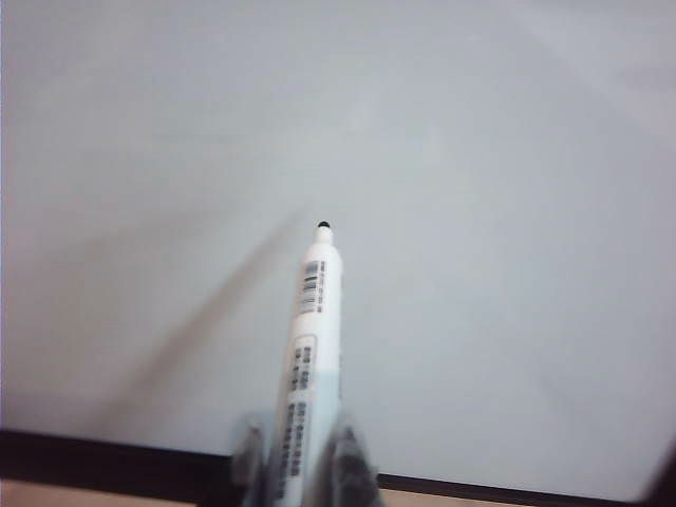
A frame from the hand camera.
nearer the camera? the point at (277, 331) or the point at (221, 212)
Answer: the point at (221, 212)
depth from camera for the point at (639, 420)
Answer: 0.283 metres
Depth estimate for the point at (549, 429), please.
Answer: 0.297 metres
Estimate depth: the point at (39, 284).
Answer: 0.282 metres
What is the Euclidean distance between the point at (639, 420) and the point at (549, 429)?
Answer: 0.050 metres
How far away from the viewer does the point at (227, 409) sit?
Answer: 0.328 metres
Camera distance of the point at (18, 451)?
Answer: 0.370 metres
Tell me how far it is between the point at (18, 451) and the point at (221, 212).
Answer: 0.287 metres
